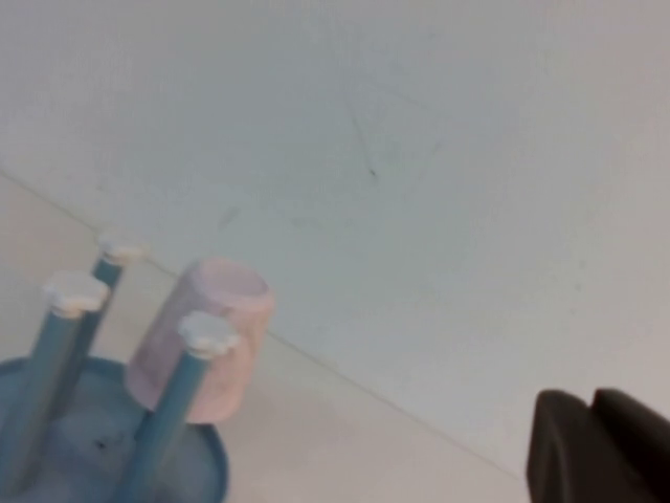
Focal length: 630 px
Out of the counter near (347, 440) and the pale pink cup near (228, 383), which one is the farther away? Answer: The counter
The pale wall near (419, 157) — depth? Answer: 564 mm
whats closer to the camera the cup stand near (64, 440) or pixel (81, 260) Answer: The cup stand near (64, 440)
How far does pixel (604, 121) lie from the point of view of this shot? Answer: 497 mm
